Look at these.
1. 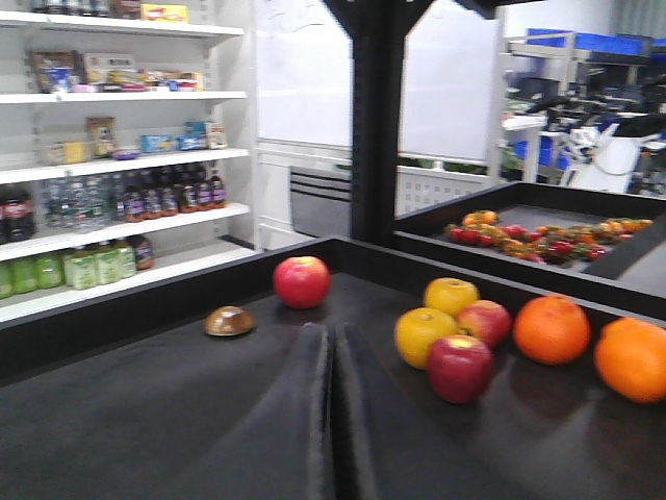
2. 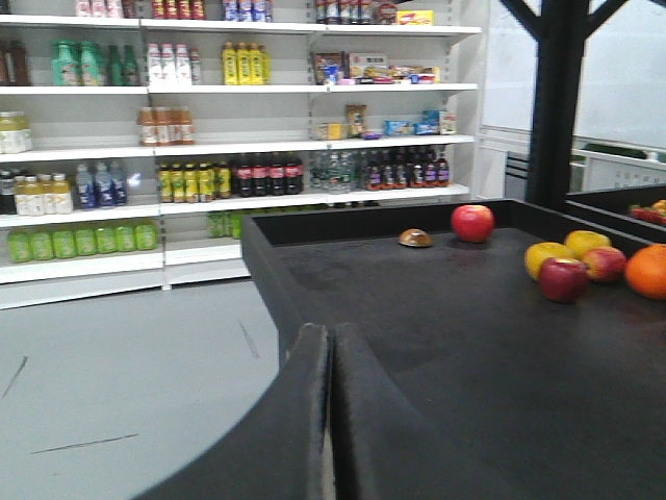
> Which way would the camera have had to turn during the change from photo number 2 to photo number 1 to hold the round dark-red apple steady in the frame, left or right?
left
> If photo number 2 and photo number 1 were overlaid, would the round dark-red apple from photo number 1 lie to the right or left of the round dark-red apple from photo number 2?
left
